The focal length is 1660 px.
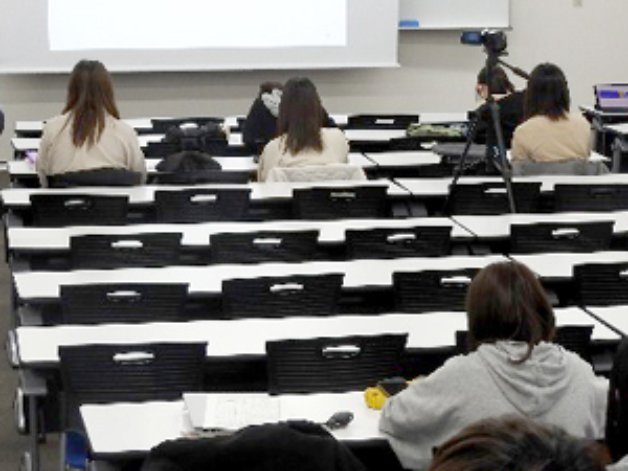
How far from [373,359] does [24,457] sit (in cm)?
177

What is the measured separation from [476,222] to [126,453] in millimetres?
3490

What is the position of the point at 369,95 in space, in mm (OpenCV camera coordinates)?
(479, -1211, 14365)

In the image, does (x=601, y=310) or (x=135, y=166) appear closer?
(x=601, y=310)

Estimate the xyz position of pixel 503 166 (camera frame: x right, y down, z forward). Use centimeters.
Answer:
(91, -33, 798)

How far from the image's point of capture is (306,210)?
764 cm

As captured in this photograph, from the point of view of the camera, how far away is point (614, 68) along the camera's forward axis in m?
14.8

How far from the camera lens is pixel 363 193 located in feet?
25.3

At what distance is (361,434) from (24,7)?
9717 millimetres

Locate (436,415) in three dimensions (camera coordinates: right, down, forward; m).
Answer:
(0.30, 0.44, 4.03)

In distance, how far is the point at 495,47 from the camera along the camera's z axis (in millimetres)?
8618

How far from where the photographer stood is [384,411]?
4.15m

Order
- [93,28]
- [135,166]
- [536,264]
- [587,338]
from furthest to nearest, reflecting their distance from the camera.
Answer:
[93,28]
[135,166]
[536,264]
[587,338]

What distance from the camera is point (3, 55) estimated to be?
13.4 metres

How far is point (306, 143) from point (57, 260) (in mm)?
1670

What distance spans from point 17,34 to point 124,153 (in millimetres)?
5615

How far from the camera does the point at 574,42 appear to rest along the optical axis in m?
14.7

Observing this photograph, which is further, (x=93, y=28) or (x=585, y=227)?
(x=93, y=28)

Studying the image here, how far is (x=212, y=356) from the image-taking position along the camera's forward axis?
5.09 metres

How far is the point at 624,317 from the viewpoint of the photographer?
218 inches

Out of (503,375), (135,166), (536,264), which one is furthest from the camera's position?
(135,166)

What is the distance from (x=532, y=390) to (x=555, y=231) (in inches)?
119
